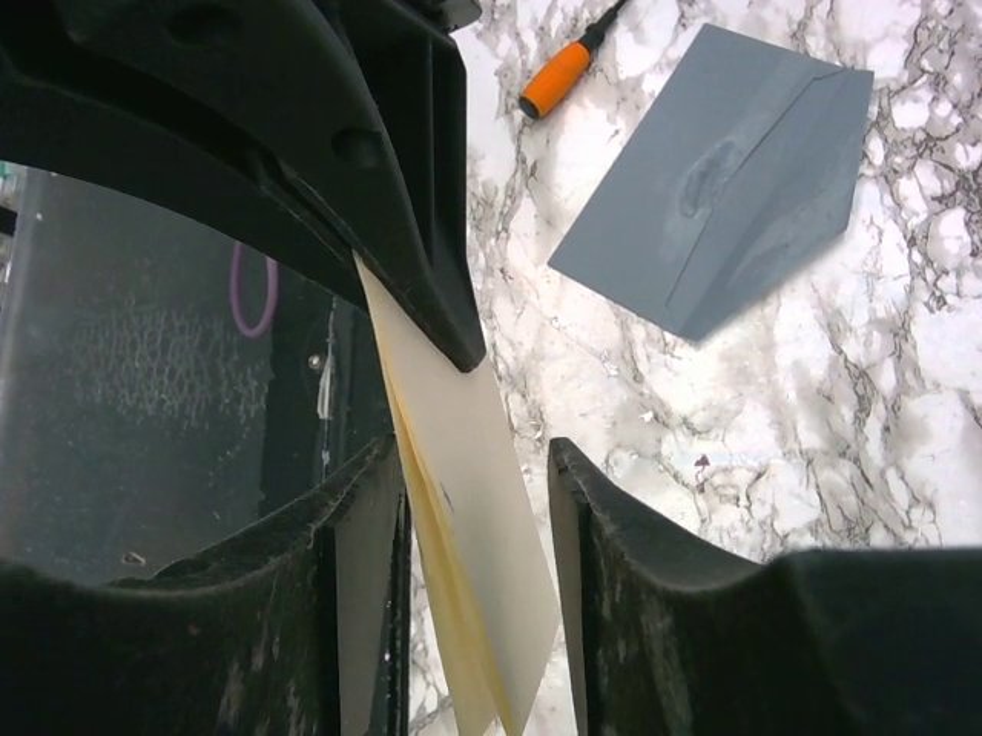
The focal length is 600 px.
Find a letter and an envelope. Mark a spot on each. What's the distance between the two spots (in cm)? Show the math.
Letter: at (468, 506), depth ≈ 13.4 cm
Envelope: at (721, 169), depth ≈ 42.6 cm
Offset across the image ≈ 24.2 cm
Depth offset = 42.6 - 13.4 = 29.2 cm
Straight-line distance = √(offset across the image² + depth offset²) = √(24.2² + 29.2²) = 37.9 cm
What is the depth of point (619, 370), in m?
0.422
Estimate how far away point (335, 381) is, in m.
0.497
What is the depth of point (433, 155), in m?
0.147
